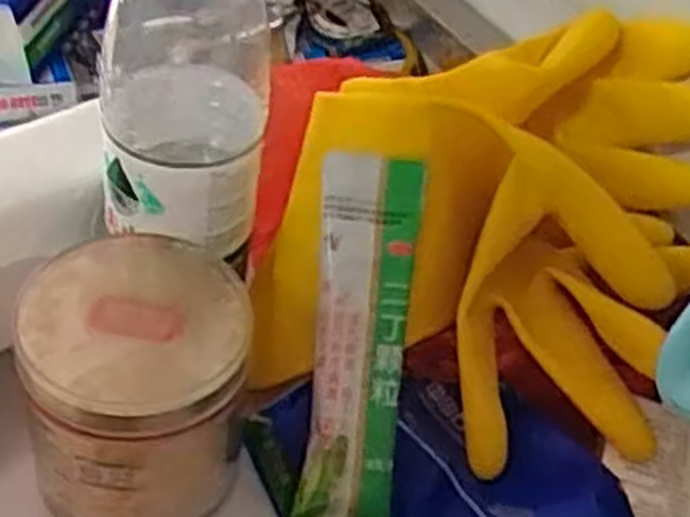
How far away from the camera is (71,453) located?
0.35m

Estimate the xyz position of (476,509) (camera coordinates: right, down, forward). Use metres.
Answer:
(0.050, 0.095, 0.379)

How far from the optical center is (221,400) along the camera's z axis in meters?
0.34

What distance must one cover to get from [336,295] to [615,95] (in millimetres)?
156

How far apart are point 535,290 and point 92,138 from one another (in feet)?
0.66

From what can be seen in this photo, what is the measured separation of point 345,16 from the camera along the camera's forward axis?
578 mm

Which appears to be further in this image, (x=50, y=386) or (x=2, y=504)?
(x=2, y=504)

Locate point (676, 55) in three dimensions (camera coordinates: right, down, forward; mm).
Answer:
(138, -85, 423)

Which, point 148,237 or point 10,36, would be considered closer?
point 148,237

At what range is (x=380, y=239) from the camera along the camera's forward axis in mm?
399

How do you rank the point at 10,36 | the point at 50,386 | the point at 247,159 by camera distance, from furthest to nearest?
the point at 10,36
the point at 247,159
the point at 50,386

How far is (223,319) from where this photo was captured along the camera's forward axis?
355 millimetres

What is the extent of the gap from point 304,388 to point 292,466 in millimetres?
37

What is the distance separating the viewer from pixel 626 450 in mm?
388

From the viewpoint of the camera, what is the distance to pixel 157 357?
34.0cm

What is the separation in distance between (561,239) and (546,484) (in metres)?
0.11

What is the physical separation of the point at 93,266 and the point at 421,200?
132 mm

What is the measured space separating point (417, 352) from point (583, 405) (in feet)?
0.23

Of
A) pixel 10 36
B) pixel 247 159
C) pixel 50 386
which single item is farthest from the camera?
pixel 10 36

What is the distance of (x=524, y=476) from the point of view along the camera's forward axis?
38.1cm

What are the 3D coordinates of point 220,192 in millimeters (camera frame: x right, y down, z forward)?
(-48, -25, 377)

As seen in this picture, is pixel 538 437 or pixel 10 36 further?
pixel 10 36

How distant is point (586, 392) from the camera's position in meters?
0.40
